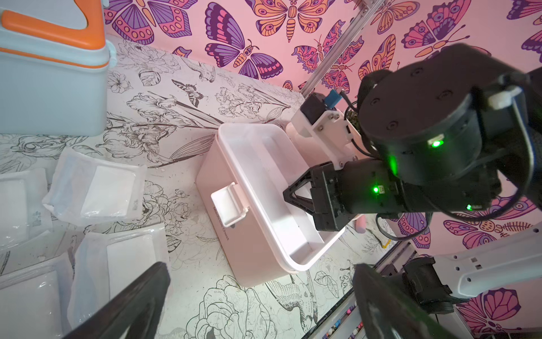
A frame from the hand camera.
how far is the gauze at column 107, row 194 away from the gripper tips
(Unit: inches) 11.3 in.
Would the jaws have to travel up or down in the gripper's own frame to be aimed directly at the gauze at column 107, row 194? Down.
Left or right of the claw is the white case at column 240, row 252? Left.
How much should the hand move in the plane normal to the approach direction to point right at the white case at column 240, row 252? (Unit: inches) Left 1.2 in, down 5.7 in.
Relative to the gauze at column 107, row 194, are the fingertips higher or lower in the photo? Lower.
